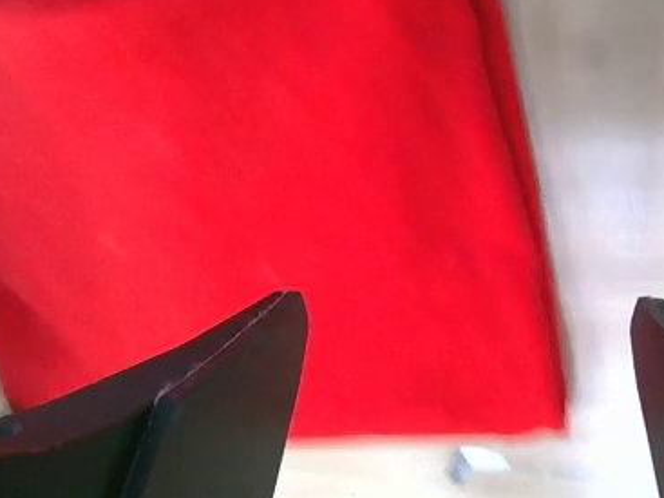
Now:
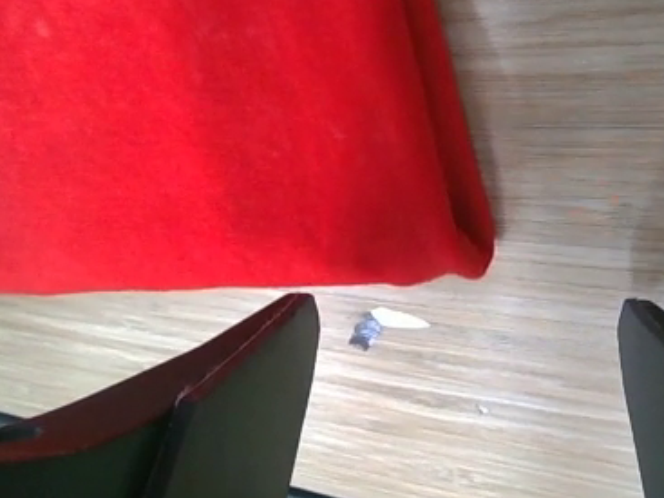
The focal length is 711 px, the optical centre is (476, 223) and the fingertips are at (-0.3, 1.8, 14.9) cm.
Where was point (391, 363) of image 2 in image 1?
[471, 492]
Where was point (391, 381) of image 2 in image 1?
out of view
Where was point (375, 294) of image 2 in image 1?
[469, 442]
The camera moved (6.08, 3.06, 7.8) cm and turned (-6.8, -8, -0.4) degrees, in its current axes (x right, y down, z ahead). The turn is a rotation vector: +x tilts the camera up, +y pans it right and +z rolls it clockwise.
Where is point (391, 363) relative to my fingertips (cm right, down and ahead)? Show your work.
Same point in image 1: (471, 492)
Lens distortion: small
Corrected for the turn = (471, 492) rotated by (6.8, 8, 0.4) degrees = (568, 401)
Disparity in x = 568 − 391 = 177 px
Pixels from centre = 568 − 476 = 92 px
Depth = (focal length × move right − pixels from centre × move ahead) / disparity = (711 × 6.08 − 92 × 7.8) / 177 = (4322.88 − 717.6) / 177 = 3605.28 / 177 = 20.4 cm
Right of the camera = (x − centre x) × depth / focal length = (391 − 476) × 20.4 / 711 = -2.4 cm
Down from the camera = (y − centre y) × depth / focal length = (363 − 223) × 20.4 / 711 = 4.0 cm
From the fingertips = (right, down, depth) − fingertips = (-2.4, 4.0, 20.4) − (-0.3, 1.8, 14.9) = (-2.1, 2.2, 5.5) cm
Would the fingertips close on that exact spot? no
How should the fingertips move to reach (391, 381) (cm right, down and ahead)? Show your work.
Same point in image 1: out of view, so can't triangulate
Depth by eye ≈ 20.4 cm
Right of the camera = (x − centre x) × depth / focal length = (391 − 476) × 20.4 / 711 = -2.4 cm
Down from the camera = (y − centre y) × depth / focal length = (381 − 223) × 20.4 / 711 = 4.5 cm
From the fingertips = (right, down, depth) − fingertips = (-2.4, 4.5, 20.4) − (-0.3, 1.8, 14.9) = (-2.1, 2.7, 5.5) cm
Would the fingertips close on that exact spot? no
